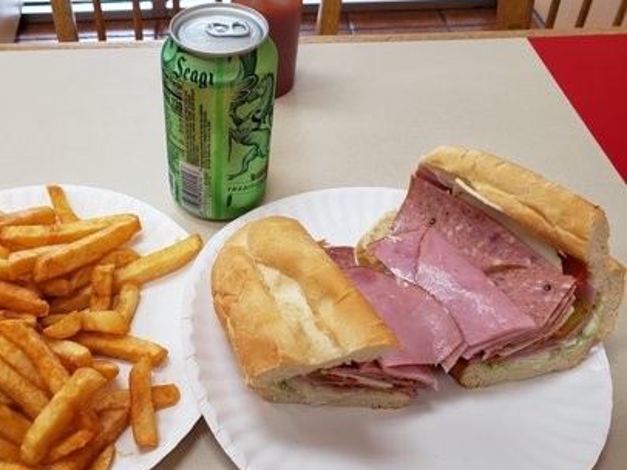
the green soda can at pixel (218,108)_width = 6.1 centimeters
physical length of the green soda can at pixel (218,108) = 12.1 centimeters
